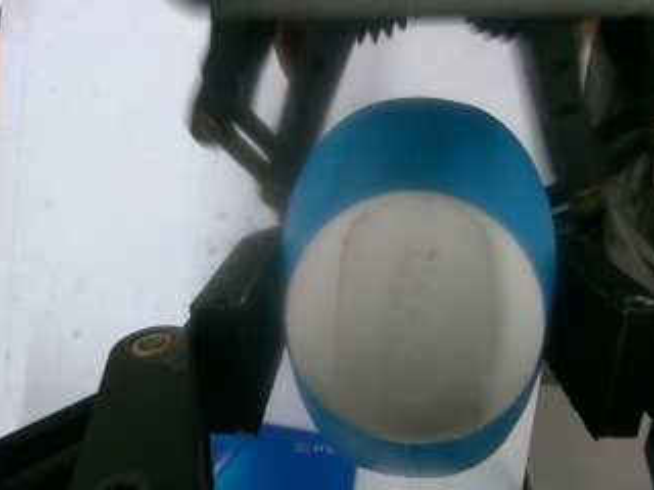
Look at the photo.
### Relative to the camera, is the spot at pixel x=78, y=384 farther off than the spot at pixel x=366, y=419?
yes

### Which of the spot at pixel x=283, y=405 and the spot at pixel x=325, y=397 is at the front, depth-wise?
the spot at pixel x=325, y=397

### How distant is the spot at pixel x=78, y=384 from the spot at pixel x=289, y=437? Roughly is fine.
approximately 0.20 m

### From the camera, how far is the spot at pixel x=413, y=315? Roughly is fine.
approximately 0.07 m

